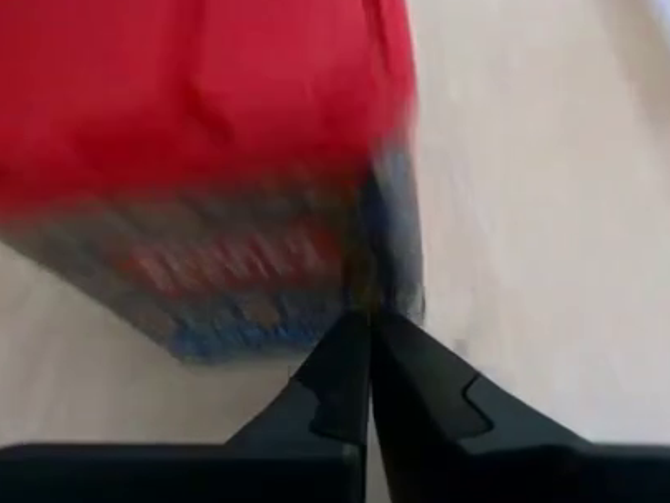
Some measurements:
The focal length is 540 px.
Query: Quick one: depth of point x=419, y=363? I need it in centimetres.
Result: ~8.2cm.
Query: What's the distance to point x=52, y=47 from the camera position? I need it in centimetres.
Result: ~6.6cm.
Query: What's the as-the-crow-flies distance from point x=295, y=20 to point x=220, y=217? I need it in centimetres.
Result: ~2.7cm.
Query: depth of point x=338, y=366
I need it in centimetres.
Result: ~8.0cm.
